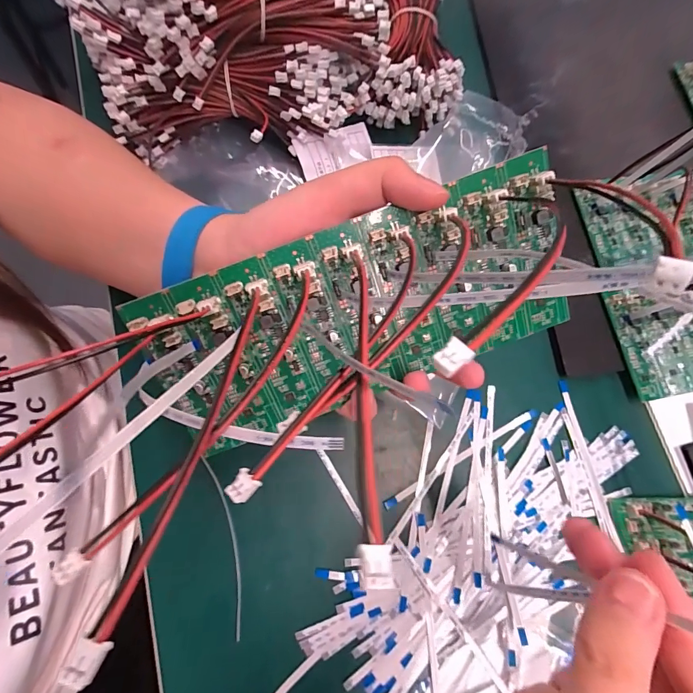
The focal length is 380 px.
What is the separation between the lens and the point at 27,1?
0.876 m

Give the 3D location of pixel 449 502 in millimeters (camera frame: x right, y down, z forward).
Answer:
(67, 101, 249)

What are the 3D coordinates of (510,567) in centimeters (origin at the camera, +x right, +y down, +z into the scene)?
(10.0, 13.4, 23.2)

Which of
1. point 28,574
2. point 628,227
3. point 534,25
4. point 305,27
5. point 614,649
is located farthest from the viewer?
point 534,25

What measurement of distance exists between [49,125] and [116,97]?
0.145 ft

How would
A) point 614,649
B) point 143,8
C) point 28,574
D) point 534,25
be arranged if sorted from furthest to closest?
point 534,25
point 143,8
point 28,574
point 614,649

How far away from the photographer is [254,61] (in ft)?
0.850

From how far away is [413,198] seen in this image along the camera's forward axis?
157 mm

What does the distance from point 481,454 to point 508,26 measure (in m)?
0.358

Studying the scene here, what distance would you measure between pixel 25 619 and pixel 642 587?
0.244 m

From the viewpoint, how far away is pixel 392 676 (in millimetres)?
223

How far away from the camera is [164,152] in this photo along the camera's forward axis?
281mm

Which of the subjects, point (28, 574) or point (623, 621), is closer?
point (623, 621)

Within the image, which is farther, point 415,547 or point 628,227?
point 628,227

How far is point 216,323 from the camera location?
168 millimetres

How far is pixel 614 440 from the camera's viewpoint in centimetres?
26.0

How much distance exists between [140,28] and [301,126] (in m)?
0.105

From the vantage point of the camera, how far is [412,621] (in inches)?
9.00

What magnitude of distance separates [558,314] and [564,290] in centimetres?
10.4

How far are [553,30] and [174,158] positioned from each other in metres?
0.334

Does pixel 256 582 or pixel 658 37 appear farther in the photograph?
pixel 658 37

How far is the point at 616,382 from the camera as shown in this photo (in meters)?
0.270

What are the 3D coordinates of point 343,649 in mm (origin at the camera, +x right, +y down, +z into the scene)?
(-2, 179, 227)
